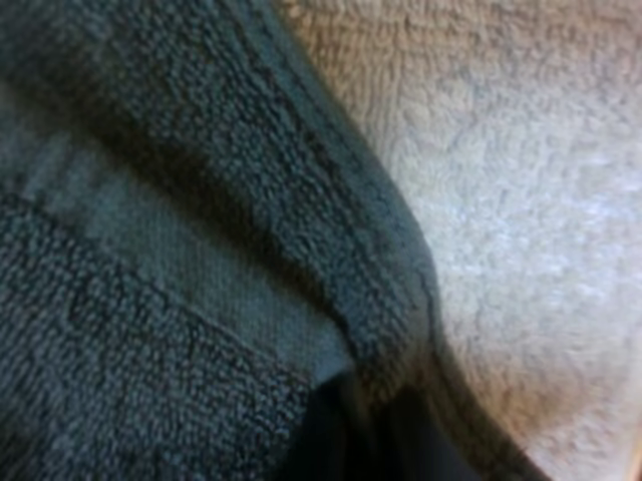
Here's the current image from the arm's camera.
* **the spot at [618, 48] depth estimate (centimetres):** 9.8
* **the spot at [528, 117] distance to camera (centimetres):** 10.0
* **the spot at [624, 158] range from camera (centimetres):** 10.4
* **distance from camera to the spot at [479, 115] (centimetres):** 9.9
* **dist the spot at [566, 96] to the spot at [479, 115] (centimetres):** 1.4
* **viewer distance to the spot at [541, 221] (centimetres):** 10.3
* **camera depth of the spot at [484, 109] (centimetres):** 9.9
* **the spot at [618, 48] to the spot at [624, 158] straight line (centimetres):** 1.8
